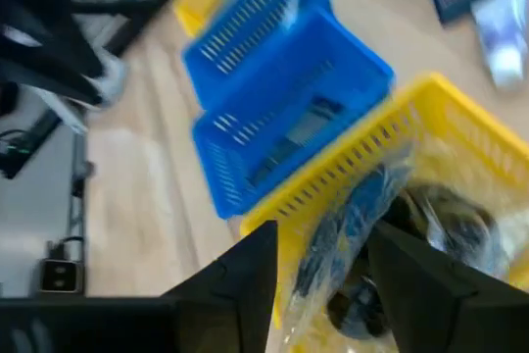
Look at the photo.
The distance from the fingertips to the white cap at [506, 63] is 17.2 cm.
